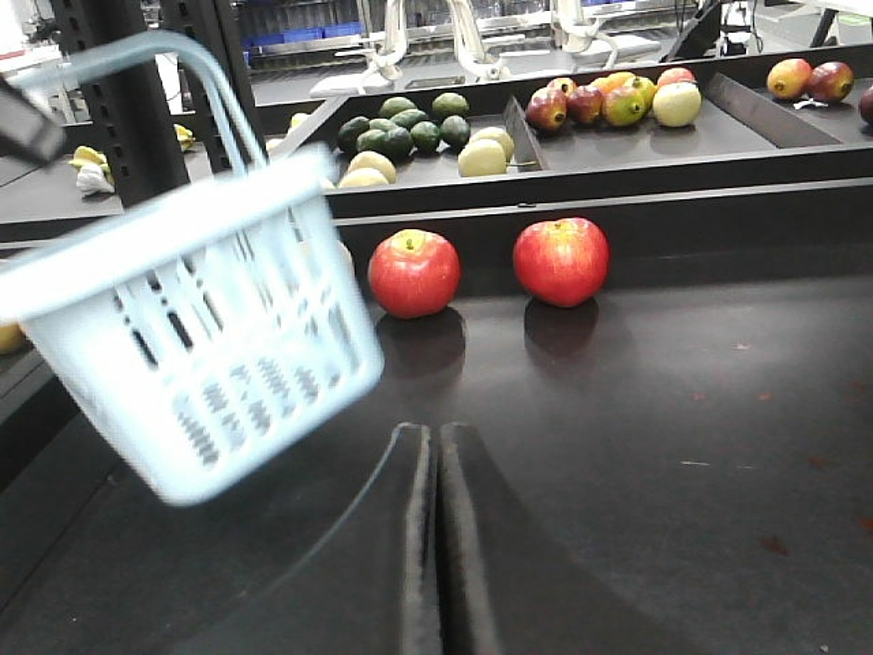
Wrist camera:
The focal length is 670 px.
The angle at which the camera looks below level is 29 deg.
